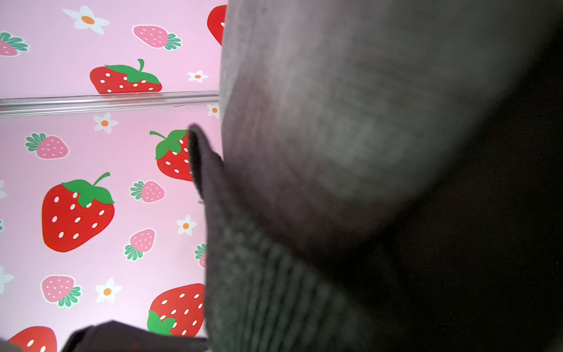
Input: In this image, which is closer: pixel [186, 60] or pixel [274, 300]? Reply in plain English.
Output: Pixel [274, 300] sits closer.
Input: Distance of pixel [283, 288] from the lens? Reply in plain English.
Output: Close to 6.7cm.
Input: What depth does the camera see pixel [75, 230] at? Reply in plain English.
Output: About 56.8cm from the camera.
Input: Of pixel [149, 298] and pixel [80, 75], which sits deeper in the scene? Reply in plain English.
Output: Pixel [149, 298] sits farther back.
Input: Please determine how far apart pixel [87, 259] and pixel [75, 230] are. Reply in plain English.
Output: Somewhere around 8.7cm.
